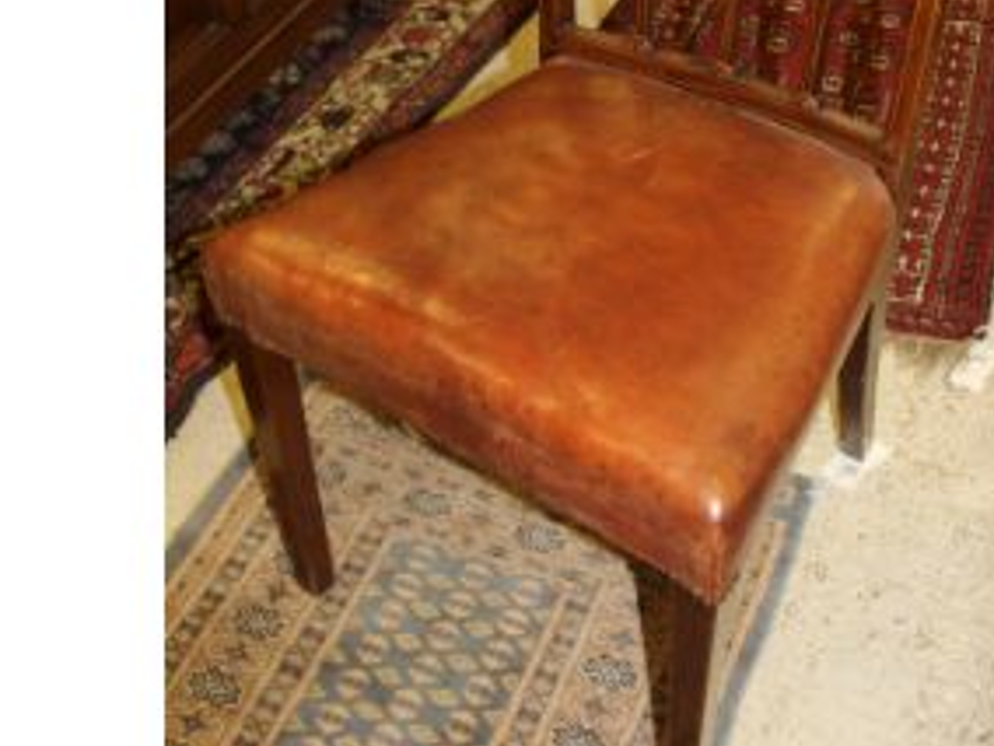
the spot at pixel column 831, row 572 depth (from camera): 1.63 m.
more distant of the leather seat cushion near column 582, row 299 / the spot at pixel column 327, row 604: The spot at pixel column 327, row 604.
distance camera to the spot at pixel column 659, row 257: 1.34 m.
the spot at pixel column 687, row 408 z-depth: 1.25 m.
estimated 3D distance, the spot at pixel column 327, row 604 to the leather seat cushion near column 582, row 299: 0.46 m.
